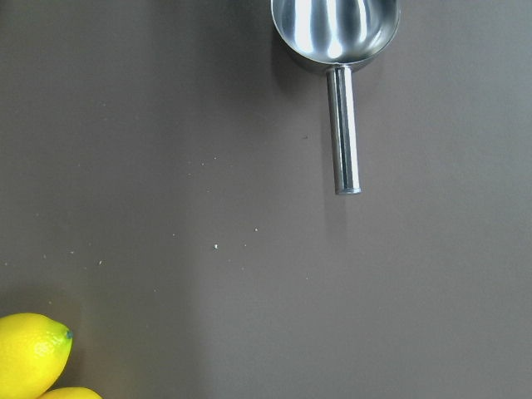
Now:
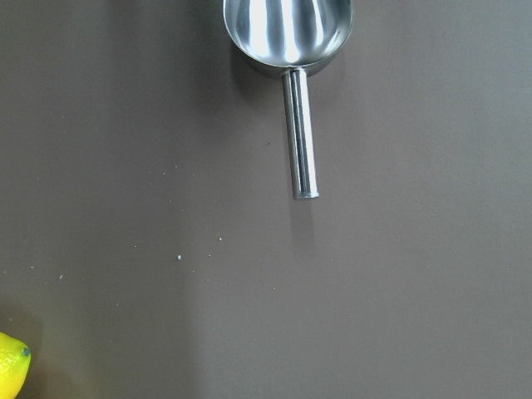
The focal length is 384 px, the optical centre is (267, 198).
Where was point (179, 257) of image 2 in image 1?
[215, 246]
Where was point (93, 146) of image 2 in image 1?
[134, 135]
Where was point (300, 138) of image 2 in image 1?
[344, 135]
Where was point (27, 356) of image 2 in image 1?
[70, 338]
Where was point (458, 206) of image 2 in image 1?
[487, 204]
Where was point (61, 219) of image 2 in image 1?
[101, 206]
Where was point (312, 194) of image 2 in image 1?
[354, 190]
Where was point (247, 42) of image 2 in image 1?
[292, 37]
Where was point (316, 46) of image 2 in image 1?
[359, 43]
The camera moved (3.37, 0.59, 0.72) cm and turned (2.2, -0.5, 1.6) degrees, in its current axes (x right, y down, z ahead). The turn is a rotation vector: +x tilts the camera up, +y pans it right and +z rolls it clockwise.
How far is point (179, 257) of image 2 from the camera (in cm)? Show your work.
In image 1: (215, 246)
Lens distortion: small
Without the rotation = (215, 246) rotated by (-2.2, 0.5, -1.6) degrees = (220, 262)
Parallax in x = 220 - 179 = 41 px
Pixels from centre = 220 - 267 = -47 px
Depth = (focal length * move right - pixels from centre * move ahead) / parallax = (384 * 3.37 - (-47) * 0.72) / 41 = (1294.08 - (-33.84)) / 41 = 1327.92 / 41 = 32.4 cm
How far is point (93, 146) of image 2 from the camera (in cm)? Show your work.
In image 1: (134, 135)
Lens distortion: small
Without the rotation = (134, 135) rotated by (-2.2, 0.5, -1.6) degrees = (137, 154)
Parallax in x = 137 - 93 = 44 px
Pixels from centre = 137 - 267 = -130 px
Depth = (focal length * move right - pixels from centre * move ahead) / parallax = (384 * 3.37 - (-130) * 0.72) / 44 = (1294.08 - (-93.6)) / 44 = 1387.68 / 44 = 31.5 cm
